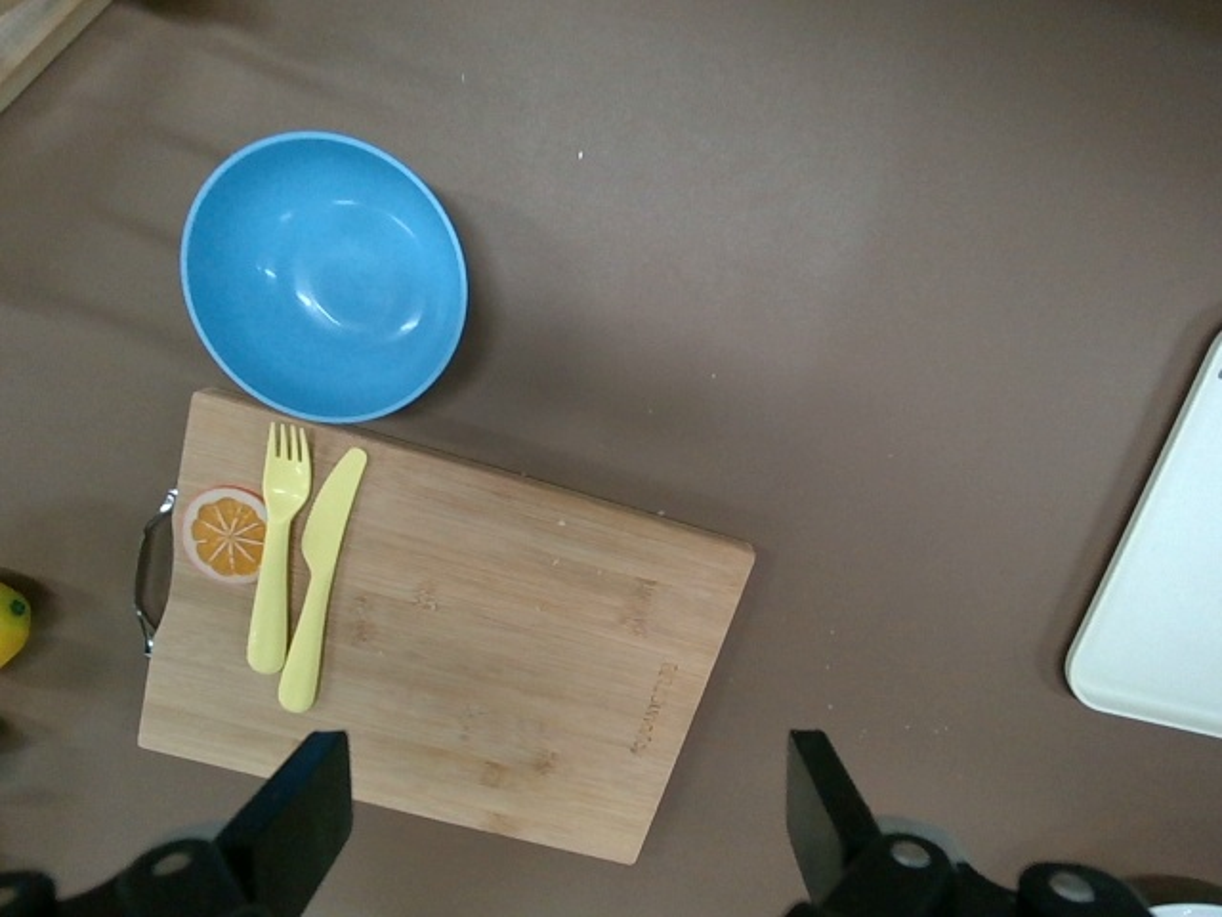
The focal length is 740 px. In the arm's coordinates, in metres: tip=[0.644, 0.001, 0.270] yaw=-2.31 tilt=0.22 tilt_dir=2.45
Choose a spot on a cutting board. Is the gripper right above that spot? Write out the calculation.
Cutting board: at (527, 629)
Spot straight below the gripper: (593, 430)
Gap right in the image ≈ -0.042 m
Gap up in the image ≈ -0.118 m
Image right, in the arm's axes = (cos(yaw), sin(yaw)) = (cos(-2.31), sin(-2.31)) = (-0.674, -0.739)
Image up, in the arm's axes = (-sin(yaw), cos(yaw)) = (0.739, -0.674)
Move = gap right × image right + gap up × image up = -0.042 × (-0.674, -0.739) + (-0.118) × (0.739, -0.674) = (-0.059, 0.111) m
Target = tip + move = (0.644, 0.001) + (-0.059, 0.111) = (0.585, 0.112) m
Length of the move = √((-0.059)² + 0.111²) = 0.126 m
Lined up (within 0.02 m)? 0.126 ≥ 0.02, so no
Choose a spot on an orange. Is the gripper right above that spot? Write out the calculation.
Orange: at (226, 516)
Spot straight below the gripper: (593, 430)
Gap right in the image ≈ -0.209 m
Gap up in the image ≈ -0.041 m
Image right, in the arm's axes = (cos(yaw), sin(yaw)) = (cos(-2.31), sin(-2.31)) = (-0.674, -0.739)
Image up, in the arm's axes = (-sin(yaw), cos(yaw)) = (0.739, -0.674)
Move = gap right × image right + gap up × image up = -0.209 × (-0.674, -0.739) + (-0.041) × (0.739, -0.674) = (0.111, 0.182) m
Target = tip + move = (0.644, 0.001) + (0.111, 0.182) = (0.755, 0.183) m
Length of the move = √(0.111² + 0.182²) = 0.213 m
Lined up (within 0.02 m)? 0.213 ≥ 0.02, so no
